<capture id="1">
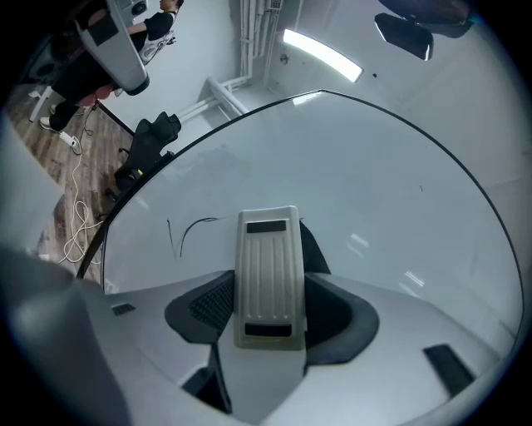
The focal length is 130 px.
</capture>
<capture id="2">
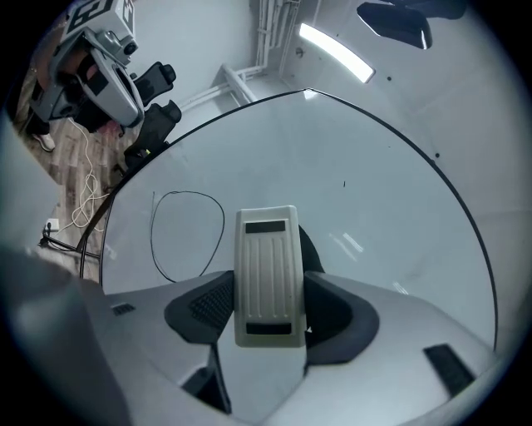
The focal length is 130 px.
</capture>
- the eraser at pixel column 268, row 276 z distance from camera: 83 millimetres
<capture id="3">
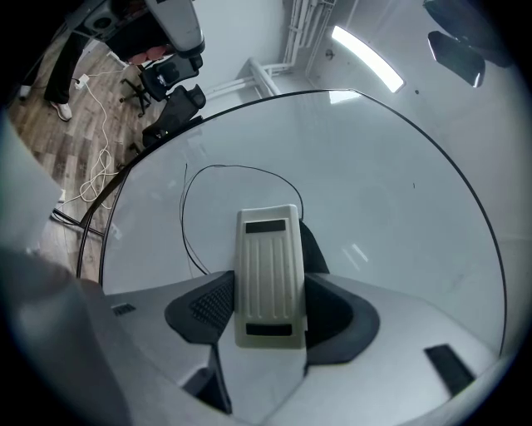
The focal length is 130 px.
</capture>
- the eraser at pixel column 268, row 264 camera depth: 86 millimetres
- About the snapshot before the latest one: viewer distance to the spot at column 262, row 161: 207 millimetres
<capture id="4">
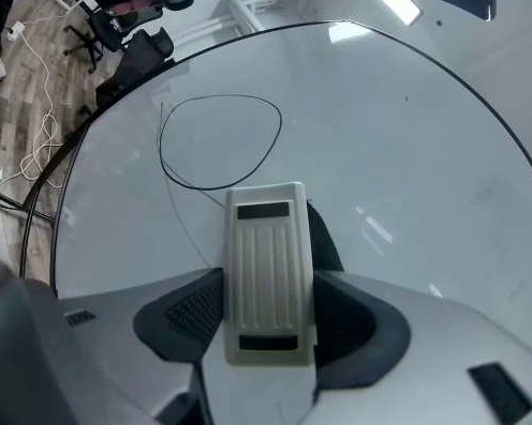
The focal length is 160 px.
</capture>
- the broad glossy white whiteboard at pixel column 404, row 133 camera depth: 126 millimetres
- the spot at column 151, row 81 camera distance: 276 millimetres
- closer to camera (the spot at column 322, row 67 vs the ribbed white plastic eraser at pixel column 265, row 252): the ribbed white plastic eraser at pixel column 265, row 252
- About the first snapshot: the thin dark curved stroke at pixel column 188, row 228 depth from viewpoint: 151 millimetres
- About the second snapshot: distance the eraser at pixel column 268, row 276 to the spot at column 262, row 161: 181 millimetres
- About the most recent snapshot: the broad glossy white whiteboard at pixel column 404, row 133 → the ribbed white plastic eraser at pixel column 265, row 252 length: 183 millimetres
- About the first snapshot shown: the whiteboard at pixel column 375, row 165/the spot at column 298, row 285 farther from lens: the whiteboard at pixel column 375, row 165
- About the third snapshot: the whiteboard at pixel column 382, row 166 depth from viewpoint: 138 millimetres
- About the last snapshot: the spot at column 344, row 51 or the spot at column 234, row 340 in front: the spot at column 234, row 340
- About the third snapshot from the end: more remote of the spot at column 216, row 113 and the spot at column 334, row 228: the spot at column 216, row 113
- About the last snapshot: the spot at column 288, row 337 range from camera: 76 millimetres
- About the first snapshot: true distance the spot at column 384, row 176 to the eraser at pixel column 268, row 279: 188 millimetres
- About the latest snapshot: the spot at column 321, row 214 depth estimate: 119 millimetres
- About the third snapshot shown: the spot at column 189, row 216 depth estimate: 152 millimetres
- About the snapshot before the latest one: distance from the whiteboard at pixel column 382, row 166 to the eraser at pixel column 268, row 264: 200 millimetres
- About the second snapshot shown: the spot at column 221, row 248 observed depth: 152 millimetres
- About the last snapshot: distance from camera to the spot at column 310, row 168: 133 millimetres
